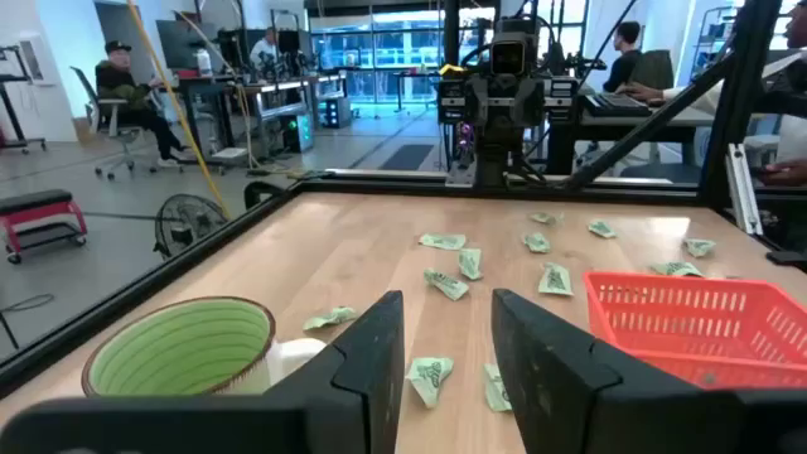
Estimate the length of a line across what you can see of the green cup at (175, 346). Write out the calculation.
Physical size ≈ 8.7 cm
Opposite edges: (99, 348), (274, 344)
Size in pixels = sqrt((274 - 99)^2 + (348 - 344)^2) = 175 px
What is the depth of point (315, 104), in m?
4.687
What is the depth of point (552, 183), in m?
0.752
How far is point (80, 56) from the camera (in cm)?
463.9
